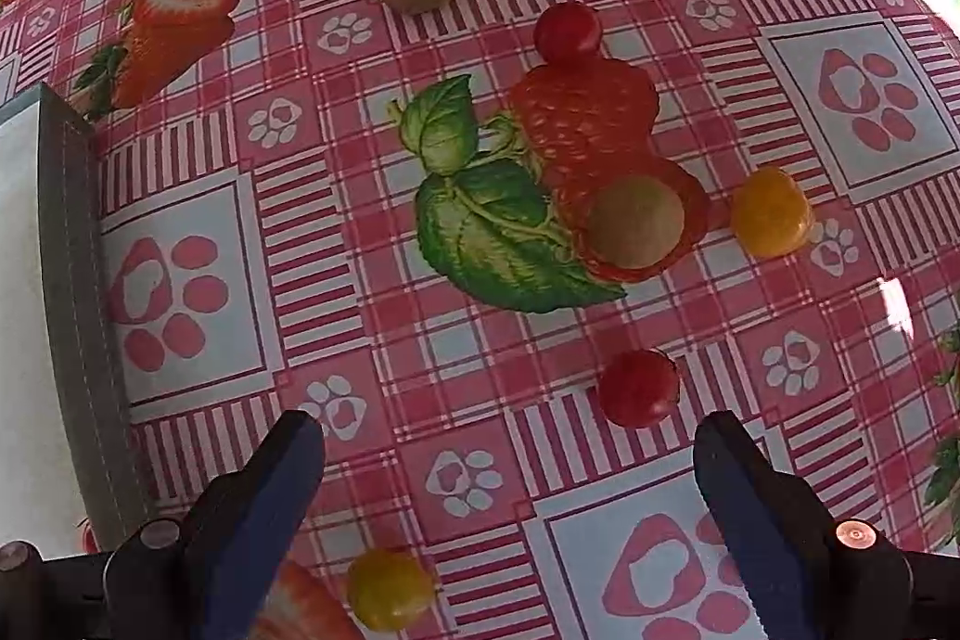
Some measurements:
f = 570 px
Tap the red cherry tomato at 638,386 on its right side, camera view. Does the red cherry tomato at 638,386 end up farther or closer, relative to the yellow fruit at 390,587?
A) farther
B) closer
B
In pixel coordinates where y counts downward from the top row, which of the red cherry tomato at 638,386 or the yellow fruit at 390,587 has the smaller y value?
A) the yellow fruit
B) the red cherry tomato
B
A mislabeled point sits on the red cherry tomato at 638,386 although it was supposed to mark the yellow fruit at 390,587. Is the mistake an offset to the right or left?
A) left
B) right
B
